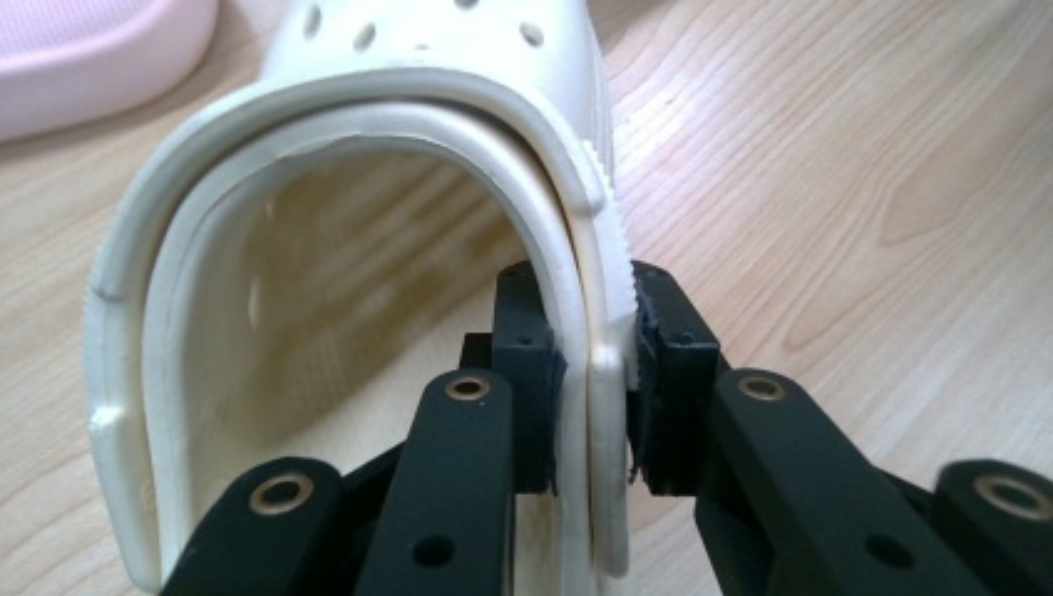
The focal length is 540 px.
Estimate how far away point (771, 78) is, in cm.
21.7
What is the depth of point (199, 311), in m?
0.093
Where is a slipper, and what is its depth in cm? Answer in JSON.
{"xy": [304, 227], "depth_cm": 17.7}
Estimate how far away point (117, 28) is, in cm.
17.3
